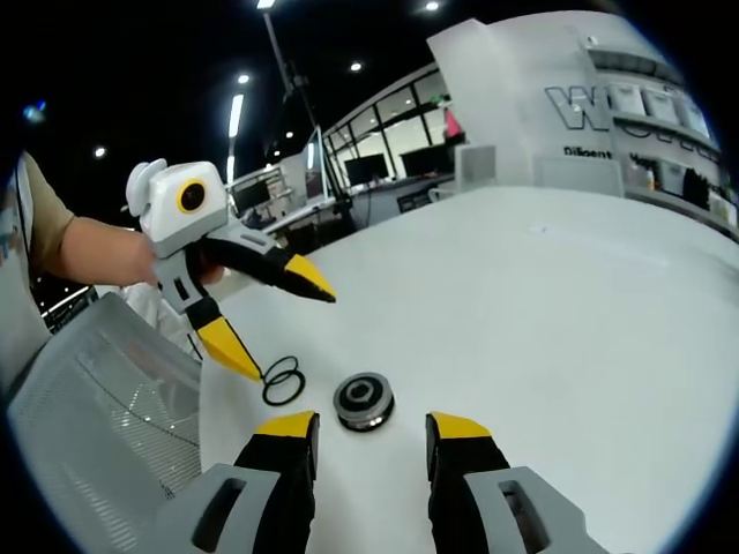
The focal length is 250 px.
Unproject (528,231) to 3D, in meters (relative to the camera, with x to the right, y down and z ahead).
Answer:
(0.295, -0.118, 0.383)

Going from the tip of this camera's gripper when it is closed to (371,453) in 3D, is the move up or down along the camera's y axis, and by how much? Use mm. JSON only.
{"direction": "down", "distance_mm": 40}

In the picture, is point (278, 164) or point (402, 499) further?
point (278, 164)

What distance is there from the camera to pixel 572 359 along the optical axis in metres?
0.138

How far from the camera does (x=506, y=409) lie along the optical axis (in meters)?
0.130

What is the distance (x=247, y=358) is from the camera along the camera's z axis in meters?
0.134

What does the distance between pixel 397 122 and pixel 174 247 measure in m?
4.121

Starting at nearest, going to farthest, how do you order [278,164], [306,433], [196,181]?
[306,433]
[196,181]
[278,164]

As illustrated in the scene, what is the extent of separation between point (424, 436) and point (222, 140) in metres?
4.440

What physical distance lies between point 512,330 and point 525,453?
0.380 feet

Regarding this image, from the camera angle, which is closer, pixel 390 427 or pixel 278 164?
pixel 390 427

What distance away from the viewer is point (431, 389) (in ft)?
0.545

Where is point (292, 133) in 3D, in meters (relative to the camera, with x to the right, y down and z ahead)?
(-1.529, -3.095, 3.779)

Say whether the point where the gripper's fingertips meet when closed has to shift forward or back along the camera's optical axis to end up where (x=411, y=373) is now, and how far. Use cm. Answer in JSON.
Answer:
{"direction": "forward", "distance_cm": 6.1}

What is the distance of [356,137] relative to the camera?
155.49 inches

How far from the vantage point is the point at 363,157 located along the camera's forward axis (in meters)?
2.434

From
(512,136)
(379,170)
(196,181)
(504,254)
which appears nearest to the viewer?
(196,181)

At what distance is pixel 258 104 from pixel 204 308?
3.774 m

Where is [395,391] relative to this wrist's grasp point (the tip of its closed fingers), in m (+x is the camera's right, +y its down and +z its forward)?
(0.014, 0.013, 0.049)

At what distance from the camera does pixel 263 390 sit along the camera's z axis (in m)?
0.207

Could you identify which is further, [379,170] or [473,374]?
[379,170]

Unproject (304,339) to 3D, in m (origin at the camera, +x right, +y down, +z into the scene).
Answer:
(-0.079, 0.053, 0.272)

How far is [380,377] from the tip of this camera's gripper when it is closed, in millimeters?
40

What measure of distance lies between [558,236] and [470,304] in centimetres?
26.6

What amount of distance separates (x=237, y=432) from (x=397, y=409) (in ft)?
0.465

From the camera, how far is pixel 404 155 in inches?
125.29

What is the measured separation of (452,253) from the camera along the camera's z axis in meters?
0.381
